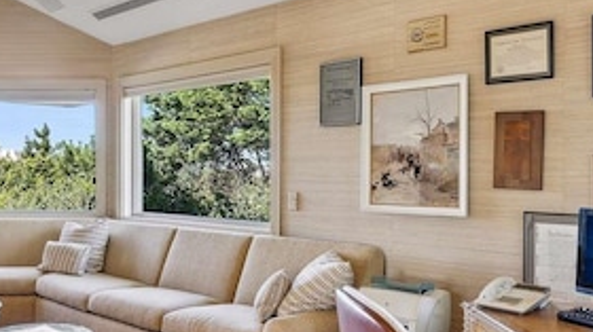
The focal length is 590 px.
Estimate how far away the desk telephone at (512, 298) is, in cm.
237.3
